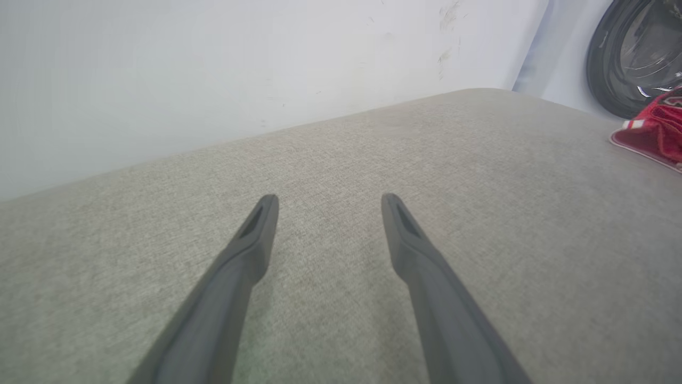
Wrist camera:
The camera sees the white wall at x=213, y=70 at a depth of 14 in.
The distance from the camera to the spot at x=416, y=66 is 24 in.
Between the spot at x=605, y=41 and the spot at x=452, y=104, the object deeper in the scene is the spot at x=605, y=41.
